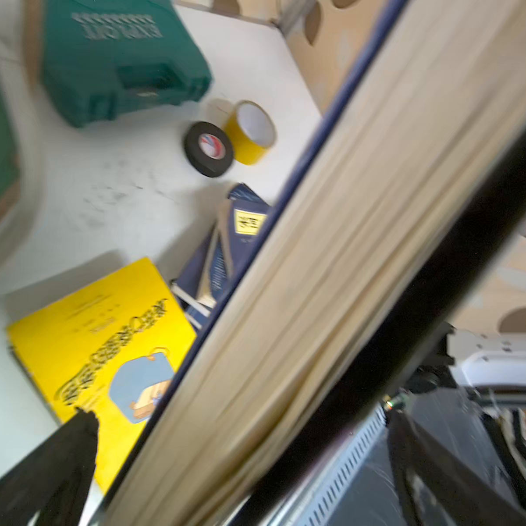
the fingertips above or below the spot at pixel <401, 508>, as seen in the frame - above
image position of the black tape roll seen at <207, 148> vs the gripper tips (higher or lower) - higher
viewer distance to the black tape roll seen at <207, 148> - 47.0 cm
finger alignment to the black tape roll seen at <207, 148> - left by 5.5 cm, up by 2.8 cm
